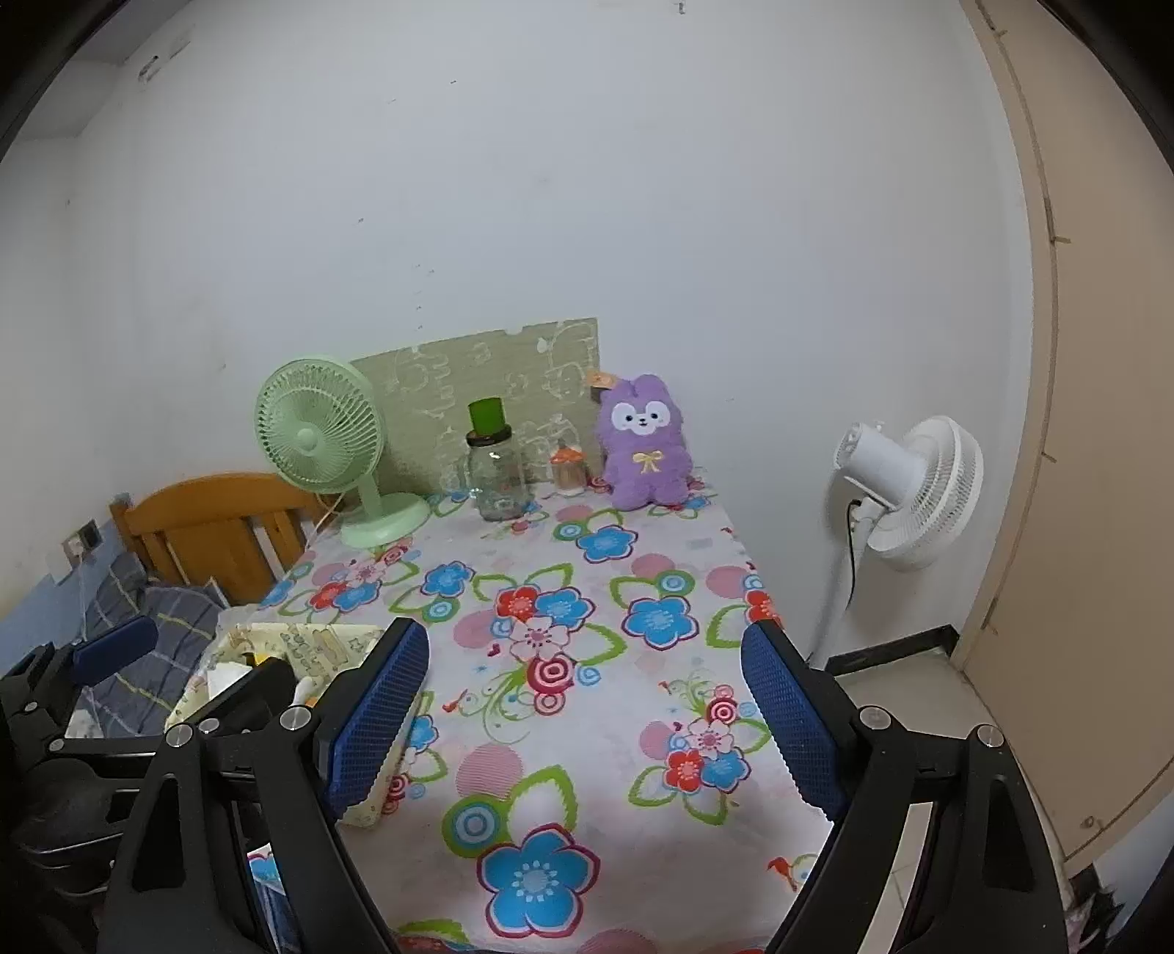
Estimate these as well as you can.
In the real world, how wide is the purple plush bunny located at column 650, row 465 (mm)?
approx. 123 mm
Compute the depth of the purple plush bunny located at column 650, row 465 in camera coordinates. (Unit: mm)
approx. 664 mm
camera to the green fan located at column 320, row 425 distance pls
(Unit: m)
approx. 0.547 m
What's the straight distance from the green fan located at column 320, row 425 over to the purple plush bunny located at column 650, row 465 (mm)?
approx. 482 mm
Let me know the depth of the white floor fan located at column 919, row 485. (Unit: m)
approx. 0.600 m
